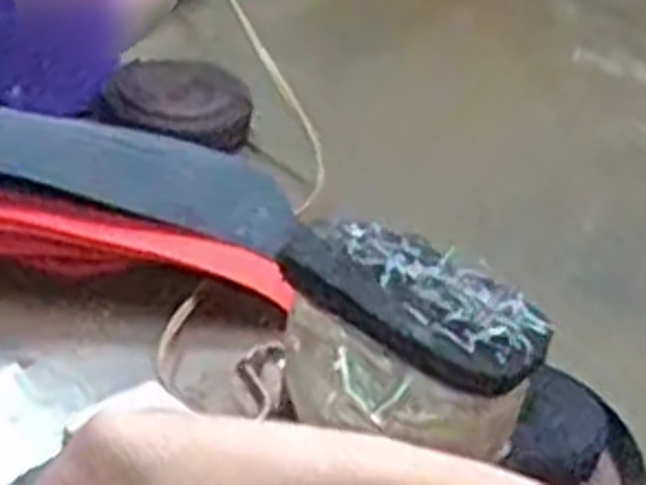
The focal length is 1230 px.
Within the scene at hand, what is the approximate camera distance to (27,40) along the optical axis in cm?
75.8

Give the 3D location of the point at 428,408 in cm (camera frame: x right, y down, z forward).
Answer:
(3.7, 5.9, 43.7)

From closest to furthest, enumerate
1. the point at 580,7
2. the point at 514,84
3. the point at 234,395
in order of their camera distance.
the point at 234,395 → the point at 580,7 → the point at 514,84

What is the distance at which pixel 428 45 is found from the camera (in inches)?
55.09

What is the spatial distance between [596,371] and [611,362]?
15mm

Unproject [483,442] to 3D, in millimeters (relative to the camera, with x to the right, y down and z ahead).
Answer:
(56, 70, 433)

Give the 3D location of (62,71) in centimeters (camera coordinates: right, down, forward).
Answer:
(-16.6, -10.9, 77.2)

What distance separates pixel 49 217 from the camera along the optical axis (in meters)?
0.59

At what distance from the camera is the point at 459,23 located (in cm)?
132.1

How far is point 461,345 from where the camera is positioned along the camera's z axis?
0.42 metres

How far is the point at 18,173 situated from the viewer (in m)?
0.59

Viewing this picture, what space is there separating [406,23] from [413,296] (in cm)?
100.6

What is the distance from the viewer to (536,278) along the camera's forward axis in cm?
74.7

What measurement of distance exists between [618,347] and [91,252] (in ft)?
1.04

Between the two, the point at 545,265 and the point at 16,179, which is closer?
the point at 16,179

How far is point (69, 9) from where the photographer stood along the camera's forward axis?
2.488ft

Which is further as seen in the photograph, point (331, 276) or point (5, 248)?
point (5, 248)

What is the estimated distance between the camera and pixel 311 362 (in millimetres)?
460

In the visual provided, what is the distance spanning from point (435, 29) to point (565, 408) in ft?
2.85

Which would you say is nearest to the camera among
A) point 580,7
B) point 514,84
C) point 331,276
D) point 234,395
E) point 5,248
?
point 331,276

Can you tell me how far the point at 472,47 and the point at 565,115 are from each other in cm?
12.5

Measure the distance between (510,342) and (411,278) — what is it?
42 mm

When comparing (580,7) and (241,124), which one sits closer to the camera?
(241,124)
